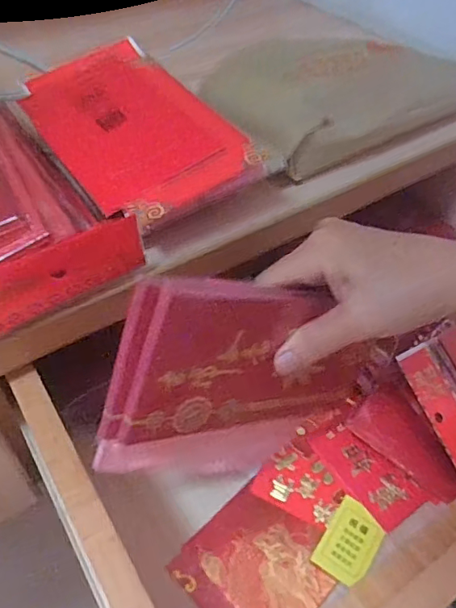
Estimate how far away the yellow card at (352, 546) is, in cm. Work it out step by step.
Edges: (366, 508), (327, 574)
Actual size ≈ 5.3 cm
Size in pixels = √((366 − 327)² + (574 − 508)²) = 77 px
Focal length ≈ 520 px
Depth = focal length × actual size ÷ size in pixels = 520 × 5.3 ÷ 77 = 35.8 cm
